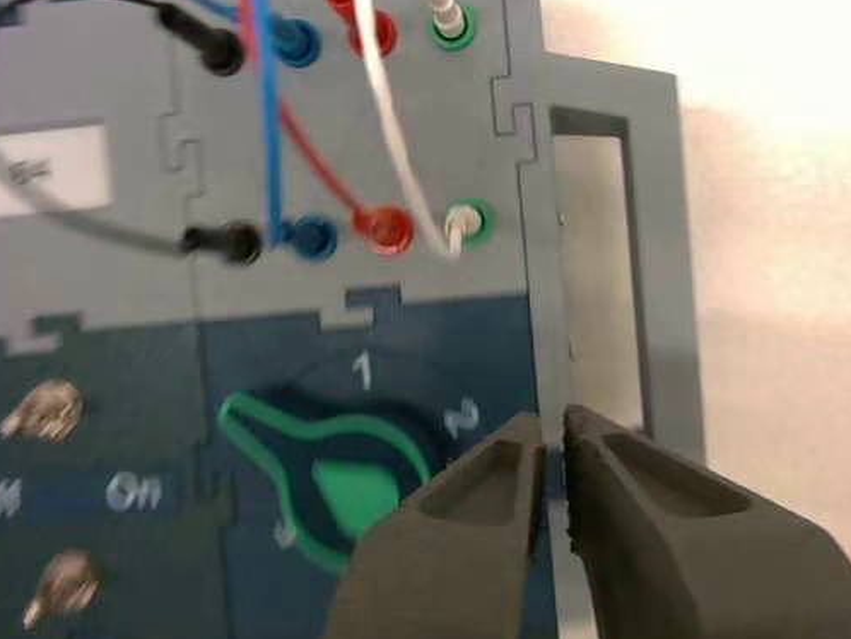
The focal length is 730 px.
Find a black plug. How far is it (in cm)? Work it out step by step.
Location: (214, 41)
Opposite edges: (169, 3), (238, 67)
Apparent size = √((238 − 169)² + (67 − 3)²) = 94 px
Physical size ≈ 2.6 cm
Depth = focal length × physical size / apparent size = 730 × 2.6 / 94 = 20.2 cm
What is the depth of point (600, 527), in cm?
11.2
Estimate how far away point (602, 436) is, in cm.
12.0
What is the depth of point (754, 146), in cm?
29.3
